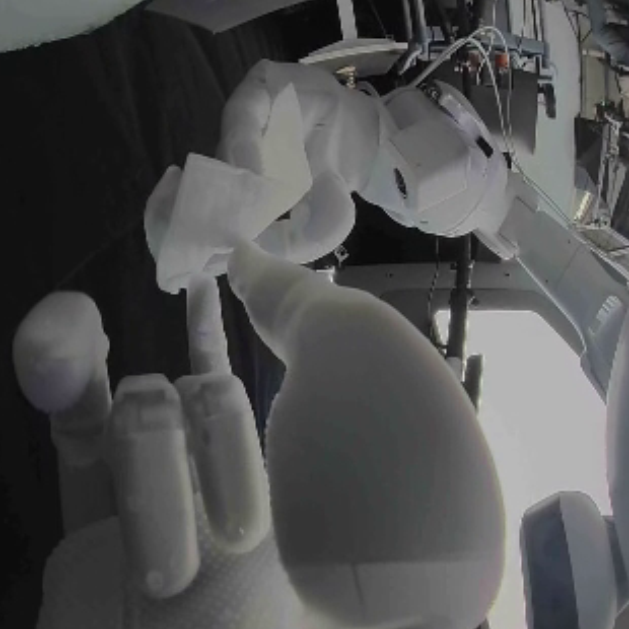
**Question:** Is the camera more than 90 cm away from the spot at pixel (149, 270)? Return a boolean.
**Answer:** False

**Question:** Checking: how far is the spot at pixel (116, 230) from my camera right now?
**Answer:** 56.6 cm

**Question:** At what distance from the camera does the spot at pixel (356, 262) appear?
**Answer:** 295.5 cm

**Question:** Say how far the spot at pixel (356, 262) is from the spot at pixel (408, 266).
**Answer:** 55.8 cm

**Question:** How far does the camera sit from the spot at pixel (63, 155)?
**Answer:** 39.4 cm

